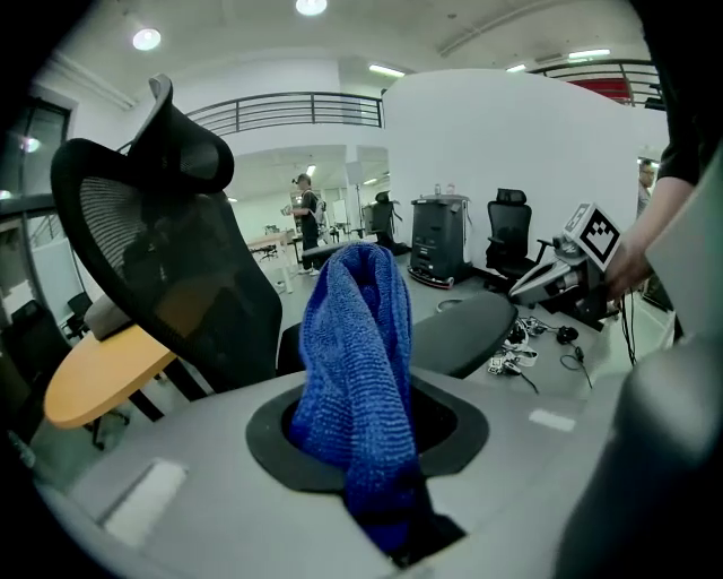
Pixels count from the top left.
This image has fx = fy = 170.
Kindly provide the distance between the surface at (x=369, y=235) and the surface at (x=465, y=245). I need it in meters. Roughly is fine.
Approx. 1.3 m.

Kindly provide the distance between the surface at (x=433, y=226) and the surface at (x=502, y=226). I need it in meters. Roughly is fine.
Approx. 0.8 m.

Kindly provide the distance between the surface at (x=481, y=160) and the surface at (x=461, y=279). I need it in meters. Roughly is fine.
Approx. 1.6 m.

